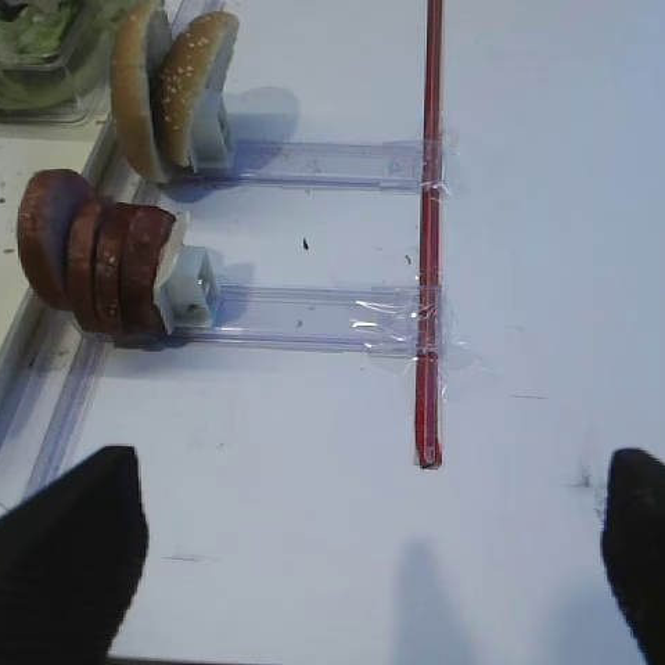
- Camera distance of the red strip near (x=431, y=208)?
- I'd estimate 14.7in.
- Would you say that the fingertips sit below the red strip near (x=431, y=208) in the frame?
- Yep.
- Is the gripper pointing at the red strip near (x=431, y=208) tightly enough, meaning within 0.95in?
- Nope
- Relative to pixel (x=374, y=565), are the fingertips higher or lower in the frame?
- In the frame, the fingertips appear higher than pixel (x=374, y=565).
